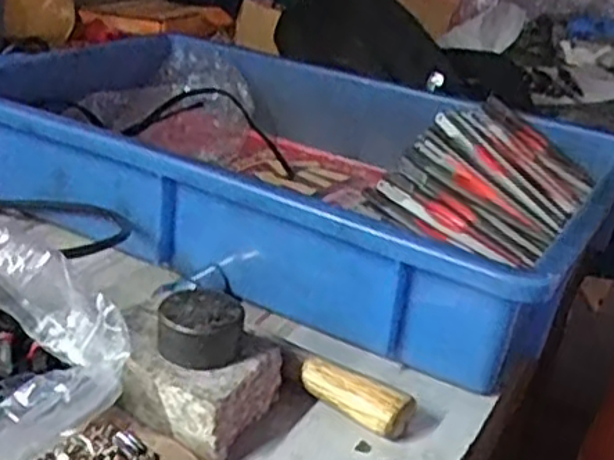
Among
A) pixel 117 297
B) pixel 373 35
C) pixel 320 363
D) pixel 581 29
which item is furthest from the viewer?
pixel 581 29

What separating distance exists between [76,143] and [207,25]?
0.50 metres

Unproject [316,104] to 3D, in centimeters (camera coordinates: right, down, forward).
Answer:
(0.8, -10.5, 69.1)

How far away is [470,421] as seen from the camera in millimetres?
398

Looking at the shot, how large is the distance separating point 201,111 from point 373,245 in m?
0.35

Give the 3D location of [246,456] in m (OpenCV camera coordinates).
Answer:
(-0.026, 0.098, 0.354)

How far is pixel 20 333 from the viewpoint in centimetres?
35.7

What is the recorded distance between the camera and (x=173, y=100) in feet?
2.34

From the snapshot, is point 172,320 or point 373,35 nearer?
point 172,320

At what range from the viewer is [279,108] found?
710 mm

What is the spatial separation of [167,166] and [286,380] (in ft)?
0.46

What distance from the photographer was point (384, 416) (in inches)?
14.47

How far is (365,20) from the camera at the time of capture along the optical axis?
811mm

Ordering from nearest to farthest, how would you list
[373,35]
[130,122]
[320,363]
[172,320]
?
1. [172,320]
2. [320,363]
3. [130,122]
4. [373,35]

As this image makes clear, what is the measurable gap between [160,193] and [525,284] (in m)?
0.21

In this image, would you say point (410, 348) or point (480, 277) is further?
point (410, 348)

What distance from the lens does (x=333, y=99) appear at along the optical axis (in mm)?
683

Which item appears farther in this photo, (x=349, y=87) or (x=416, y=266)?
(x=349, y=87)

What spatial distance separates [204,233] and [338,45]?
0.42 meters

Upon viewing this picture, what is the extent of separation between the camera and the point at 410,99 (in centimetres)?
66.4

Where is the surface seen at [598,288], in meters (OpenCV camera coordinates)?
(0.595, 0.120, 1.700)

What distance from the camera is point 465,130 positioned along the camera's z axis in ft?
1.75

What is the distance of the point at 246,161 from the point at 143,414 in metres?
0.35
